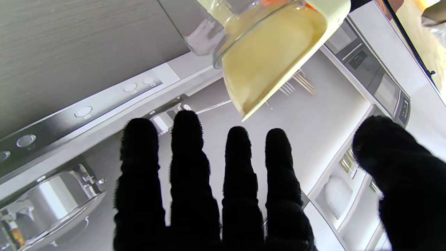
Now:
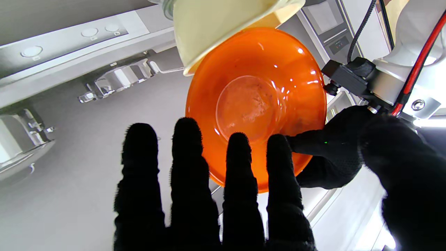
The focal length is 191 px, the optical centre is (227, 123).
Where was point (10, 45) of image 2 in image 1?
[67, 109]
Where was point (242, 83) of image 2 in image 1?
moved
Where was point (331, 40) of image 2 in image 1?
[349, 56]
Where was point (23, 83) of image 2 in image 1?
[77, 141]
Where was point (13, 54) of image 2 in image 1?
[69, 116]
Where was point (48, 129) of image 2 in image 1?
[100, 181]
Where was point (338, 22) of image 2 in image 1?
[353, 38]
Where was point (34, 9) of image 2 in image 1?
[88, 77]
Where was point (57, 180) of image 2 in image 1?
[109, 232]
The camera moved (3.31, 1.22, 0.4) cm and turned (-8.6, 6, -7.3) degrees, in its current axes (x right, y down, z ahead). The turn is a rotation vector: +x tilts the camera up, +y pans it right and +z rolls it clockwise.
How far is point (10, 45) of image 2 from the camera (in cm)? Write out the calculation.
Match in image 1: (67, 109)
Lens distortion: too large to triangulate
Depth by eye ≈ 32.6 cm
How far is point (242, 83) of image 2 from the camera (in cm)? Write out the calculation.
Match in image 1: it moved, so can't triangulate
Depth by eye ≈ 24.2 cm
